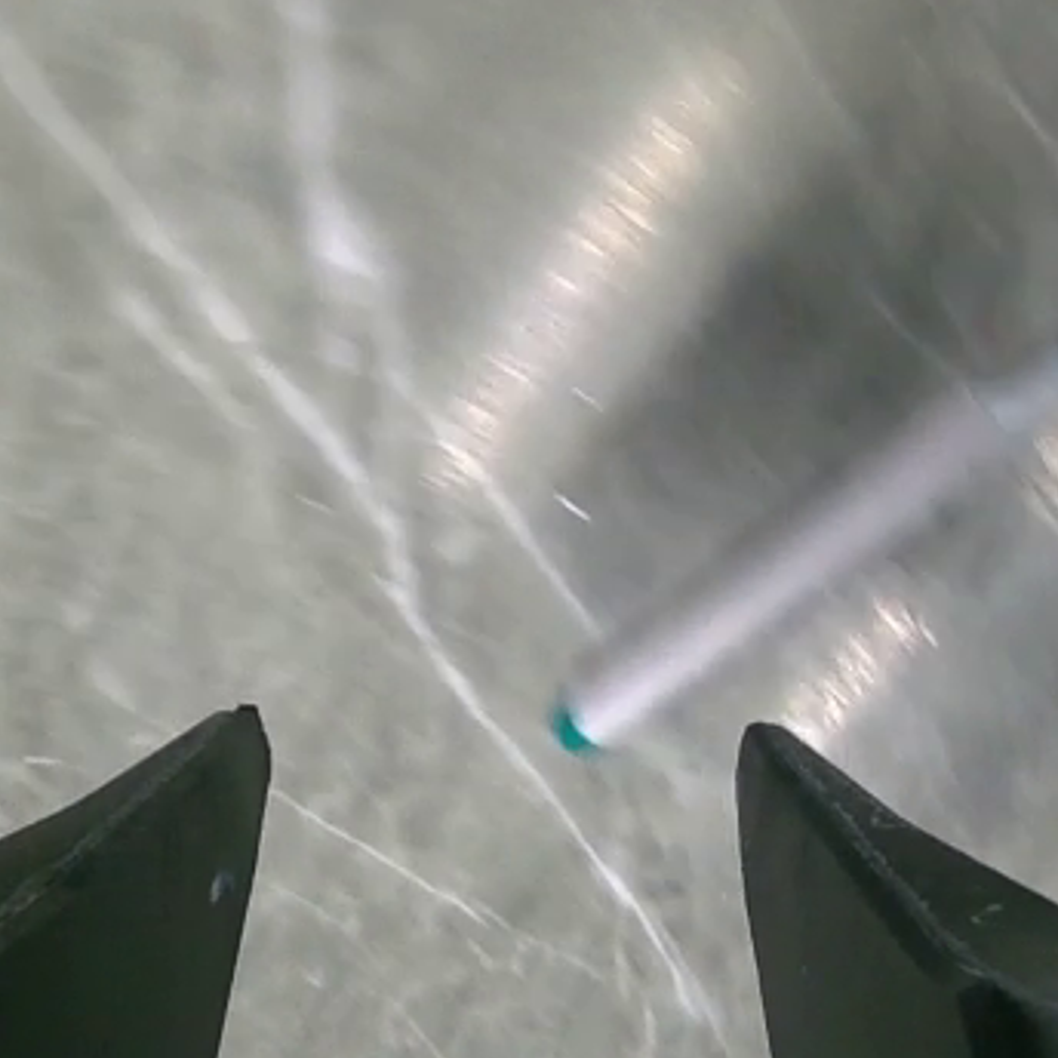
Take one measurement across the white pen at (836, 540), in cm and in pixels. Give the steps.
True size ≈ 1.5 cm
Endpoints: (806, 497), (856, 567)
Size in the image = sqrt((856 - 806)^2 + (567 - 497)^2) = 86 px
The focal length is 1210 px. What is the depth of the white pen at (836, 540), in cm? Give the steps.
Distance = focal length * true size / size in the image = 1210 * 1.5 / 86 = 21.1 cm
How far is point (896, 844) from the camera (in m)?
0.101
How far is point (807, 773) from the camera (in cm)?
12.0
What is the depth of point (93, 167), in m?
0.211
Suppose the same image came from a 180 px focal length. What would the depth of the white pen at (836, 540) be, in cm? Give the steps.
Distance = focal length * true size / size in the image = 180 * 1.5 / 86 = 3.1 cm
